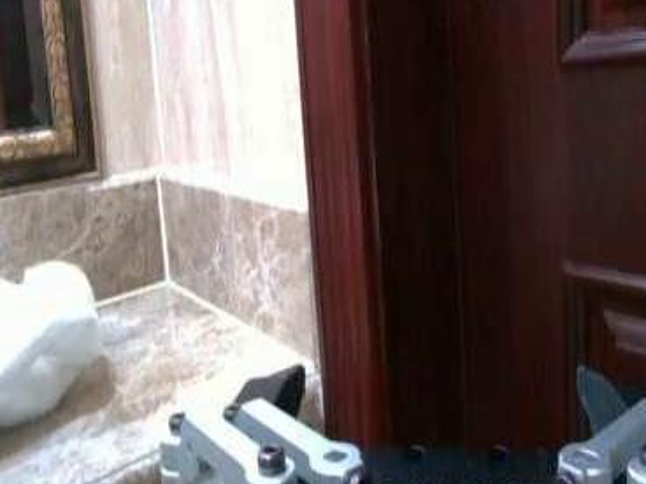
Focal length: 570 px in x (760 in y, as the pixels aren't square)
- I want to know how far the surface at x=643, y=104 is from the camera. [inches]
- 15.1 in
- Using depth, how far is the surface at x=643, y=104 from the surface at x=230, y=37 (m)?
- 0.443 m
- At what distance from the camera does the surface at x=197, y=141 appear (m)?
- 0.762 m
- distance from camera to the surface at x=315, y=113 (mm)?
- 513 mm
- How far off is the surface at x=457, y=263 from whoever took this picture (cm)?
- 55.1 cm
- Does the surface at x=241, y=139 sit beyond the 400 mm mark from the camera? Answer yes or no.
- yes
